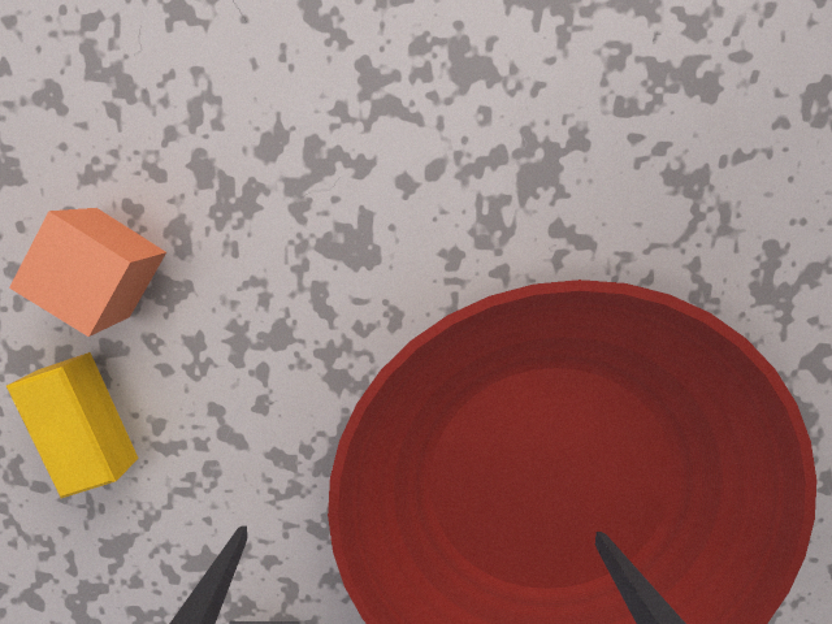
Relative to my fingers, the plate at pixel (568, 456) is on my right.
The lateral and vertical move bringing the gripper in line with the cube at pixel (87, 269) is 9.2 cm left and 7.1 cm up.
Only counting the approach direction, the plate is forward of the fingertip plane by 3.2 cm.
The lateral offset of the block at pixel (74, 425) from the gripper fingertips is 10.4 cm left.
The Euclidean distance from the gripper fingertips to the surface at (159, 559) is 10.5 cm.
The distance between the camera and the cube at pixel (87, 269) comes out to 16.2 cm.
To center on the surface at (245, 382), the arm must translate left.
